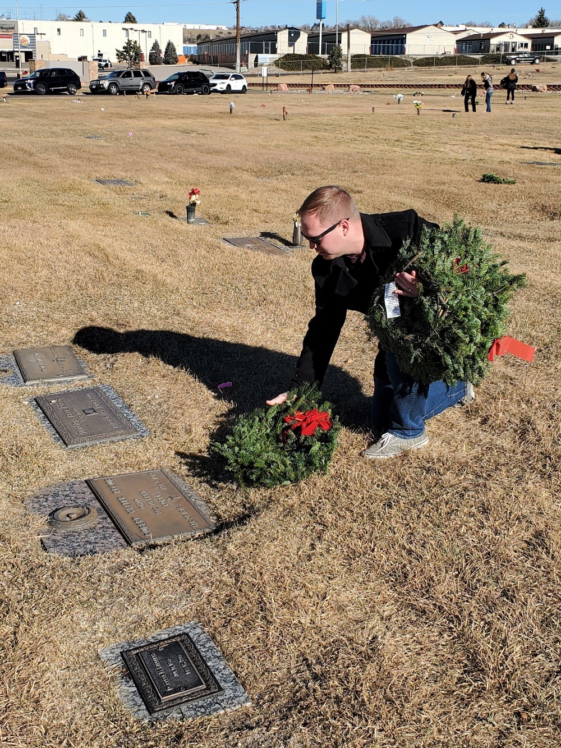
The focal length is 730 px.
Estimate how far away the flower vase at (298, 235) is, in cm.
879.7
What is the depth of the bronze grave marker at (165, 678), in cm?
254.3
